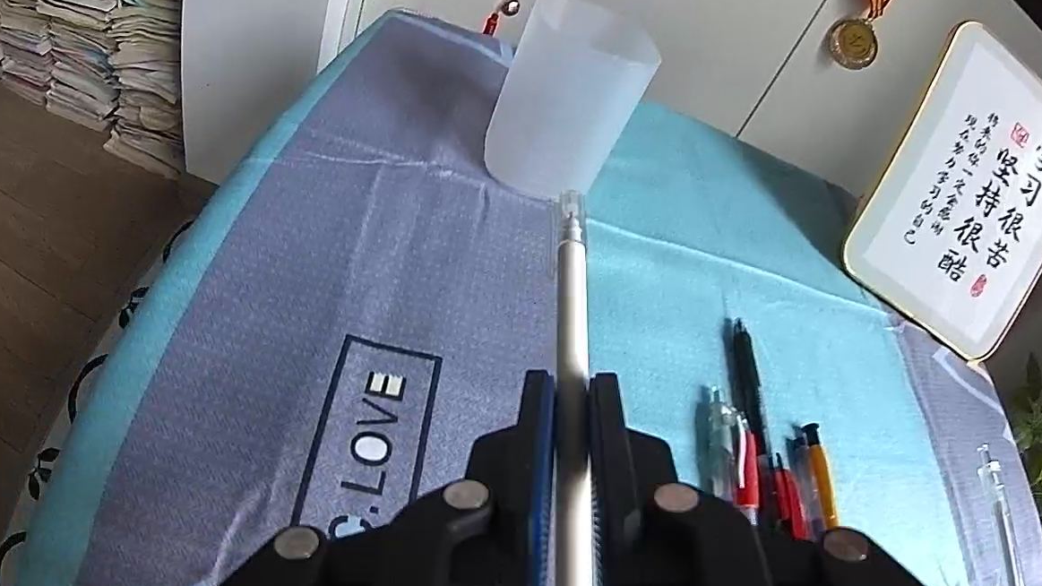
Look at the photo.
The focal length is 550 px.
Operator: Working rightmost-first in the camera view, which should be grasped before the other, the medal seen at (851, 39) or the frosted plastic cup?
Robot: The medal
Operator: With focus locked on the medal, does the frosted plastic cup sit in front of the focus or behind the focus?
Robot: In front of the focus
Operator: Would the medal have to move leftward in the picture to reach its centre?
Robot: Yes
